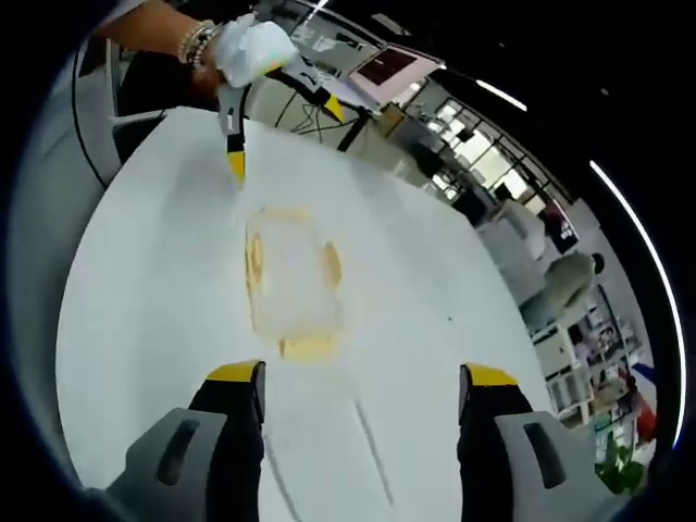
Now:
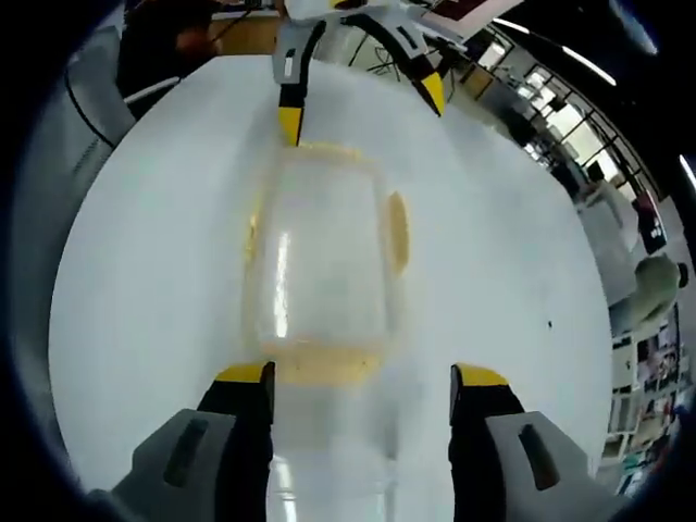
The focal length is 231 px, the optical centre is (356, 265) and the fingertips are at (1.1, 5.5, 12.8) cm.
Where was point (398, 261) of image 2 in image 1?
[335, 278]
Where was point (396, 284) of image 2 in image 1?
[336, 294]
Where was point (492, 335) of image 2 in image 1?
[406, 326]
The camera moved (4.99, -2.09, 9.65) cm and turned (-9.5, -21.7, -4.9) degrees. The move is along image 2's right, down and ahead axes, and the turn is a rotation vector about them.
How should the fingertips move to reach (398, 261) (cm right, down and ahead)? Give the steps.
Same point in image 1: (335, 278)
Lens distortion: small
Corrected for the turn = (335, 278) rotated by (9.5, 21.7, 4.9) degrees = (425, 241)
Disparity in x = 425 - 398 = 27 px
Pixels from centre = 425 - 356 = 69 px
Depth = (focal length · move right - pixels from centre · move ahead) / disparity = (231 · 4.99 - 69 · 9.65) / 27 = (1152.69 - 665.85) / 27 = 486.84 / 27 = 18.0 cm
Right of the camera = (x - centre x) · depth / focal length = (398 - 356) · 18.0 / 231 = 3.3 cm
Down from the camera = (y - centre y) · depth / focal length = (261 - 265) · 18.0 / 231 = -0.3 cm
Offset = (right, down, depth) - fingertips = (3.3, -0.3, 18.0) - (1.1, 5.5, 12.8) = (2.2, -5.8, 5.2) cm
Between the fingers? no
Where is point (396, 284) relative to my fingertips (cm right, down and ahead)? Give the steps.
Same point in image 1: (336, 294)
Lens distortion: small
Corrected for the turn = (336, 294) rotated by (9.5, 21.7, 4.9) degrees = (425, 258)
Disparity in x = 425 - 396 = 29 px
Pixels from centre = 425 - 356 = 69 px
Depth = (focal length · move right - pixels from centre · move ahead) / disparity = (231 · 4.99 - 69 · 9.65) / 29 = (1152.69 - 665.85) / 29 = 486.84 / 29 = 16.8 cm
Right of the camera = (x - centre x) · depth / focal length = (396 - 356) · 16.8 / 231 = 2.9 cm
Down from the camera = (y - centre y) · depth / focal length = (284 - 265) · 16.8 / 231 = 1.4 cm
Offset = (right, down, depth) - fingertips = (2.9, 1.4, 16.8) - (1.1, 5.5, 12.8) = (1.8, -4.1, 4.0) cm
Between the fingers? no
